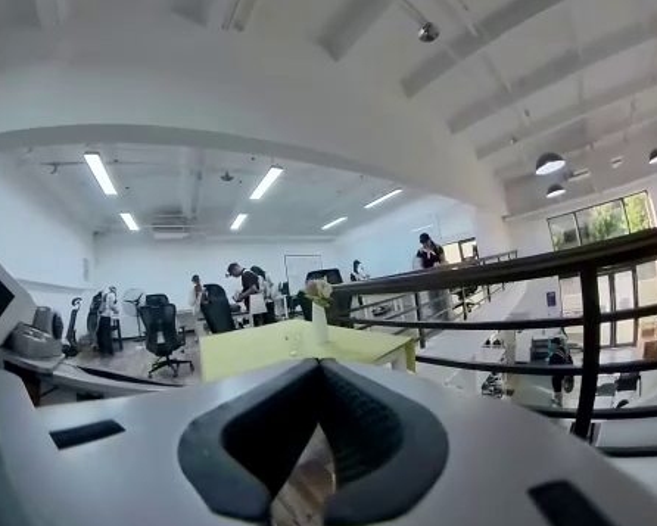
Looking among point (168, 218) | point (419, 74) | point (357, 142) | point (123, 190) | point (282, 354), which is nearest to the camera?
point (282, 354)

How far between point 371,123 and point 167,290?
19.919 ft

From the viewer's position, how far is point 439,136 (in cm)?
338.0

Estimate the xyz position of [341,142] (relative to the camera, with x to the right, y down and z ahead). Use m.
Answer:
(0.128, -1.147, 1.942)

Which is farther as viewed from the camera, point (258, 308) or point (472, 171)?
point (472, 171)

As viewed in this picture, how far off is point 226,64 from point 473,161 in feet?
16.76

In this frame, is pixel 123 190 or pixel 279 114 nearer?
pixel 279 114

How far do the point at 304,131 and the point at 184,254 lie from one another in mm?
5330

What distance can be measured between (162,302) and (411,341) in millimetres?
3156

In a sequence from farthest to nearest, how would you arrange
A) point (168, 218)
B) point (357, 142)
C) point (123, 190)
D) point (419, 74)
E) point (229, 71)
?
point (168, 218)
point (123, 190)
point (419, 74)
point (357, 142)
point (229, 71)

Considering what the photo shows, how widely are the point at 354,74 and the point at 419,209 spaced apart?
12.764 feet

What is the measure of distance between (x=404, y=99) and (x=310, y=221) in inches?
152.40

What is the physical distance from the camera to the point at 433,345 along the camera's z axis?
2450 mm

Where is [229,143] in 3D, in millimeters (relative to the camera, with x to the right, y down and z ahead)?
(-730, -882, 1419)

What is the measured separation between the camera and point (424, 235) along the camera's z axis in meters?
3.60

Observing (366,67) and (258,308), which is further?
(366,67)

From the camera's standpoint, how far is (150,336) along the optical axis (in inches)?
96.34

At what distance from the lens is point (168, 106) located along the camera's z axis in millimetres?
1083

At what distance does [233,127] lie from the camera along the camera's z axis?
4.428ft

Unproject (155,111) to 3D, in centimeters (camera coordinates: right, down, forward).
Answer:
(-113.3, -99.6, 103.3)

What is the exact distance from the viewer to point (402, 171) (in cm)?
249.6

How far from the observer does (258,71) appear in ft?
4.91

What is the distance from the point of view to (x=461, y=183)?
11.922 feet
